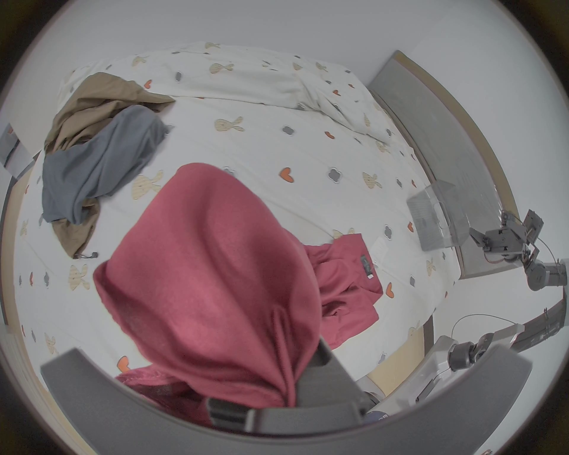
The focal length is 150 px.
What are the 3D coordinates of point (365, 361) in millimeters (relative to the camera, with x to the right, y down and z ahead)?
(195, 323, 272)

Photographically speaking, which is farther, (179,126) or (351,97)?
(351,97)

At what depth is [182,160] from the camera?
28.9 centimetres

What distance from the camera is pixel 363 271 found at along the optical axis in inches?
12.69

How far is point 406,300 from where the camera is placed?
36.0cm

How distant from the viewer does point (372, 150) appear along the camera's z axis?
20.37 inches

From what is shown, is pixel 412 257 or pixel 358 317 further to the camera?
pixel 412 257

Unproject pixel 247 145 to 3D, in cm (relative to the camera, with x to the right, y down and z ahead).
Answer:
(-9.1, -20.7, 35.0)

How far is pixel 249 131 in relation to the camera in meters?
0.37

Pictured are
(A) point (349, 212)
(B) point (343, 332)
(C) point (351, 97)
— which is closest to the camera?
(B) point (343, 332)

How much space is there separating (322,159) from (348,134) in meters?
0.22

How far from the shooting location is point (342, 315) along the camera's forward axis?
257 mm

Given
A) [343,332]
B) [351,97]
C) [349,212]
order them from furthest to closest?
[351,97]
[349,212]
[343,332]

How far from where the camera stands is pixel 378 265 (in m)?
0.36

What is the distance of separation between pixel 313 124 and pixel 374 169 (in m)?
0.26

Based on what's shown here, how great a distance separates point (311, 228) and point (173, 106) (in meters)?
0.55

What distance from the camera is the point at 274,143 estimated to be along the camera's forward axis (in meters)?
0.38

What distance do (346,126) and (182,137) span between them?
55.6 cm

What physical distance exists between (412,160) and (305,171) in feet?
2.44

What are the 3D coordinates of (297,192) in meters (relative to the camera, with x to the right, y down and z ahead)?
(0.030, -0.084, 0.349)

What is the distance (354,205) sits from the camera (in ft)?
1.28

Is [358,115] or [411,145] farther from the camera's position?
[411,145]

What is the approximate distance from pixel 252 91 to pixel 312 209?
44.0 centimetres
